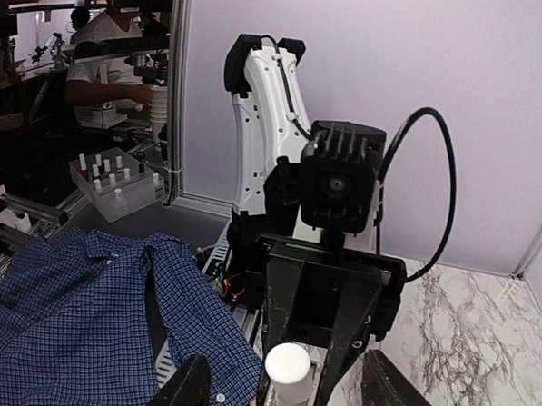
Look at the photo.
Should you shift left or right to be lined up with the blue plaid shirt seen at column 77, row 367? left
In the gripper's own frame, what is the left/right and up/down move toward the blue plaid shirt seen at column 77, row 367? left by 30.6 centimeters, down by 27.9 centimeters
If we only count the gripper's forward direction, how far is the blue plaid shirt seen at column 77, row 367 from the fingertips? ~15.8 centimeters
